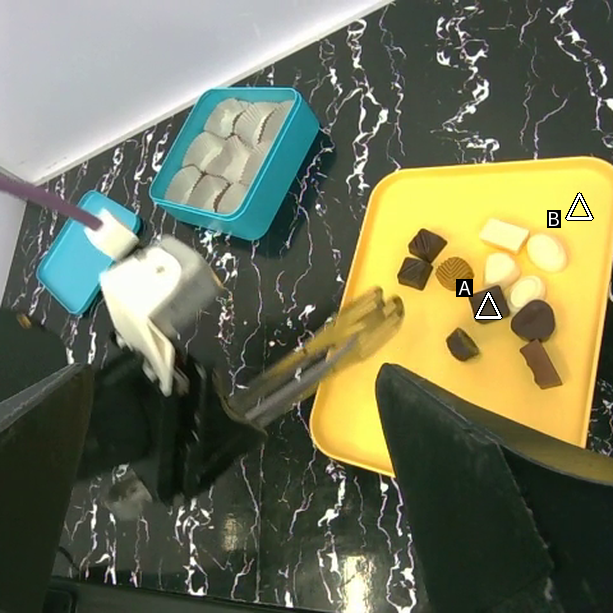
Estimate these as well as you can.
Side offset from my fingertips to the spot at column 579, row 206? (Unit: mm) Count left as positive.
-295

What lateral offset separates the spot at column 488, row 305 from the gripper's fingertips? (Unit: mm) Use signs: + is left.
-215

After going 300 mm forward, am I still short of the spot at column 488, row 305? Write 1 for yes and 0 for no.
0

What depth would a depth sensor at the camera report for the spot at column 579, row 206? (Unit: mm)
425

